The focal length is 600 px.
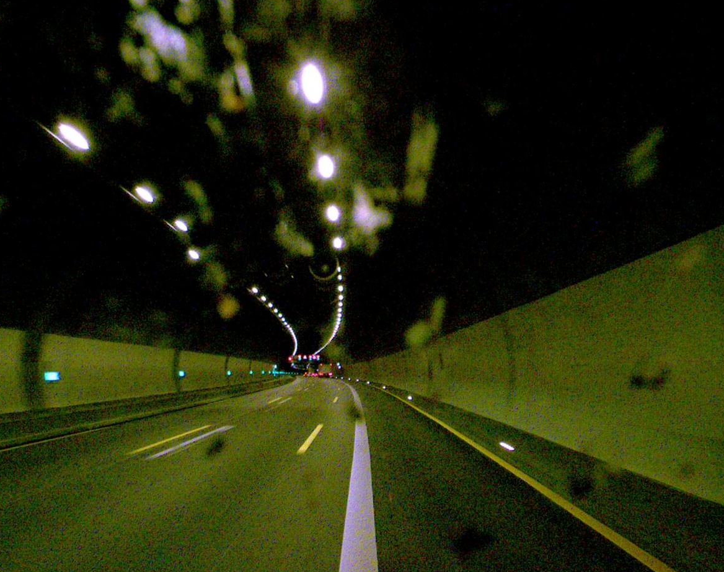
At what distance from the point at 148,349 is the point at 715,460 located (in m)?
34.3

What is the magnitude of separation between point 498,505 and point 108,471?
20.2 ft

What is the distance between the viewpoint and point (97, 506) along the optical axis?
677 cm

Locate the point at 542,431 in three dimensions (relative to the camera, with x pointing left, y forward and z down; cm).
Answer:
(-393, 1281, 313)

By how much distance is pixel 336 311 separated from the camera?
62.2 metres

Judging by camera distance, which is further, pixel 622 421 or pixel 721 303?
pixel 622 421

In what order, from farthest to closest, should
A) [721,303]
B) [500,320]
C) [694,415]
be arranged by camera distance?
[500,320] > [694,415] > [721,303]

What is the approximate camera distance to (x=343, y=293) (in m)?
46.8

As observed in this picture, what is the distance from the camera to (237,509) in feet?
20.7

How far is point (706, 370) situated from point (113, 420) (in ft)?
51.2

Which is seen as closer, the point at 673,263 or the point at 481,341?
the point at 673,263

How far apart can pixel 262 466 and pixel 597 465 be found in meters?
5.13

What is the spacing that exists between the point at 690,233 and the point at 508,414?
9686 mm

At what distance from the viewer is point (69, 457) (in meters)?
10.9

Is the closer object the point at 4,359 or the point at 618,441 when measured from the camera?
the point at 618,441

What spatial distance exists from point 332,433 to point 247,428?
2859 mm

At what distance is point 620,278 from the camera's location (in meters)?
9.14

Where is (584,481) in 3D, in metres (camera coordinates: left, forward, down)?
(-2.80, 7.26, 2.42)

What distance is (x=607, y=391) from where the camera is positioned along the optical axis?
9920 mm

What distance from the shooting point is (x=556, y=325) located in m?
12.3

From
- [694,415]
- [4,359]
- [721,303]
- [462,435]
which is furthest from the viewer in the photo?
[4,359]

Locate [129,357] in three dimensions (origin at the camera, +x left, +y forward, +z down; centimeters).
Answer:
(1299, 3345, 406)

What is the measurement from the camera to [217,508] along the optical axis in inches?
251
